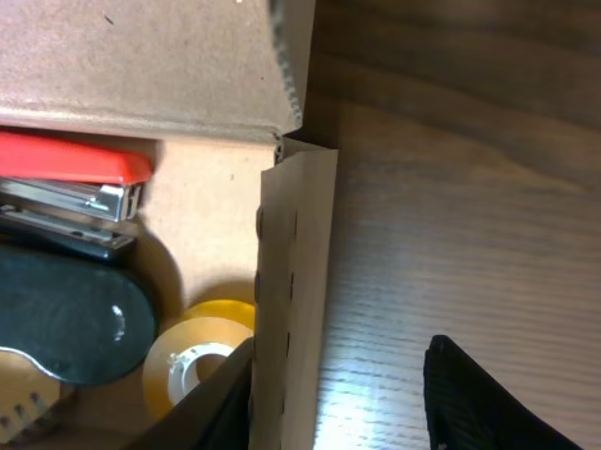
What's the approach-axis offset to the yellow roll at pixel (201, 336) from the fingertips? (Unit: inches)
Approx. 1.9 inches.
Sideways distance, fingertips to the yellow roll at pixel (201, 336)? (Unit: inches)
I'd say 2.1 inches left.
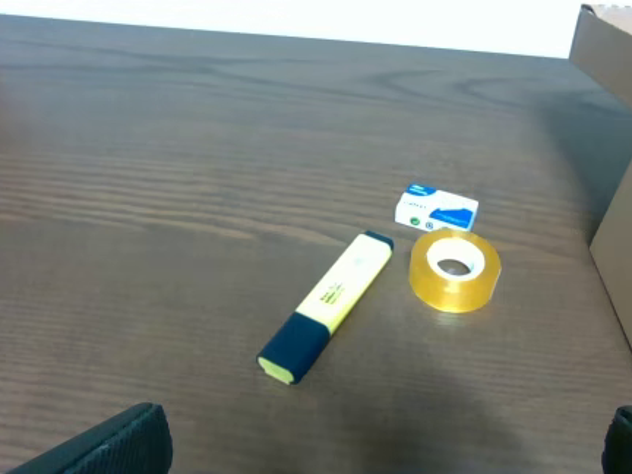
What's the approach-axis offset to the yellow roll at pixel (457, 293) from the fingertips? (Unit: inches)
Approx. 6.8 inches.
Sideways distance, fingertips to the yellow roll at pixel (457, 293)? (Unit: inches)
I'd say 1.7 inches right.
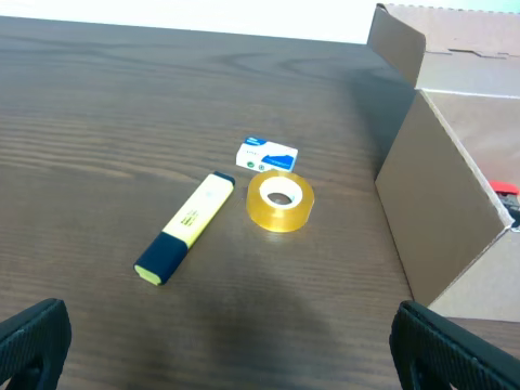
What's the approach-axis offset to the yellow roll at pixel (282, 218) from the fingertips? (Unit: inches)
Approx. 6.9 inches.
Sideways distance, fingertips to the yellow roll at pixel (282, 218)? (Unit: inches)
I'd say 1.7 inches right.
